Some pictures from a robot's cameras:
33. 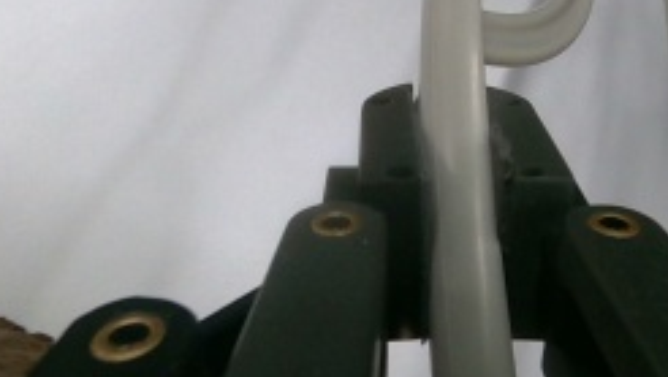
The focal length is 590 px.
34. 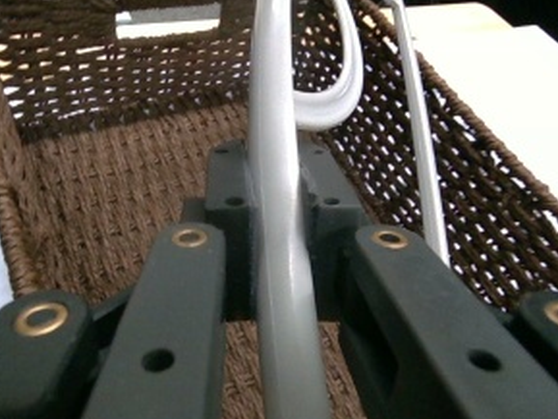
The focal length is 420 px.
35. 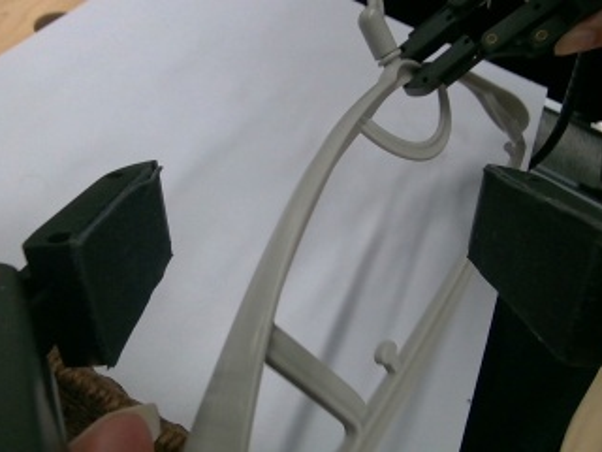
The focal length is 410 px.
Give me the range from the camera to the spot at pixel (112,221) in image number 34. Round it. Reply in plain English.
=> It's 27 cm away.
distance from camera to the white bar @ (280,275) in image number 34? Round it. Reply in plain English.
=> It's about 9 cm away.
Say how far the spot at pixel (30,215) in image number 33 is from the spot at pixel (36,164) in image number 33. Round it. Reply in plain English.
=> 3 cm or so.
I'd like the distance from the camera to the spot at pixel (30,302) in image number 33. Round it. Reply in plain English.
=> 28 cm, roughly.
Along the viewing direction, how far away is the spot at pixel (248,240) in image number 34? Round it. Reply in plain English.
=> About 9 cm.
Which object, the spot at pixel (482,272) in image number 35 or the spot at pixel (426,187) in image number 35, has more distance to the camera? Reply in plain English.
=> The spot at pixel (426,187) in image number 35 is more distant.
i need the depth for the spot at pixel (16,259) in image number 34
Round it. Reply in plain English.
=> 14 cm, roughly.
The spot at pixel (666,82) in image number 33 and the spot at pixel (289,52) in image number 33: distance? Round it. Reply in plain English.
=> Somewhere around 23 cm.
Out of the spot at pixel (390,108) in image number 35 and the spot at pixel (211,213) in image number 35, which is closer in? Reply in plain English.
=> the spot at pixel (211,213) in image number 35
